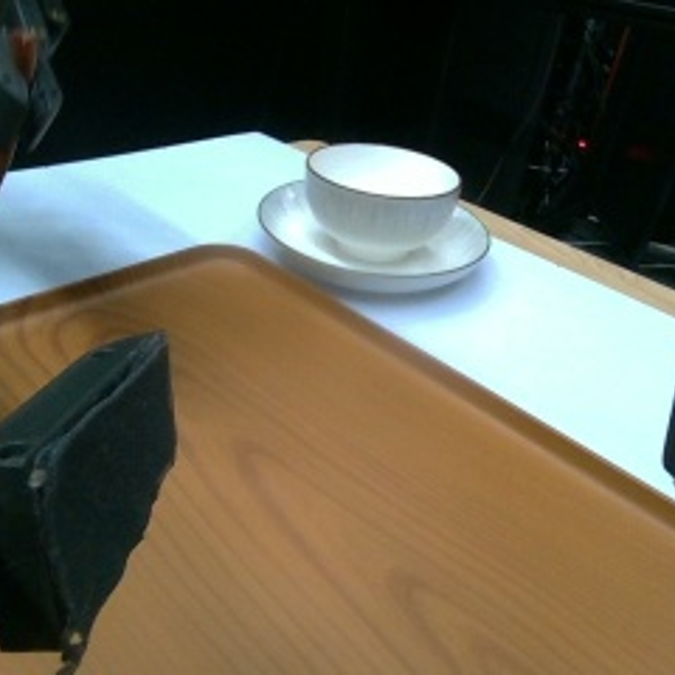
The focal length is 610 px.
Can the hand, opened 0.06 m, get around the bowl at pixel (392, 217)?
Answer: No.
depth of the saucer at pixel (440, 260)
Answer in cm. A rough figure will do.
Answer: 46 cm.
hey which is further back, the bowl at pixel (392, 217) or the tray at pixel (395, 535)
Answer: The bowl.
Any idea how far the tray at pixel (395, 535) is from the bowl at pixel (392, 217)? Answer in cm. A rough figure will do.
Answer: 22 cm.
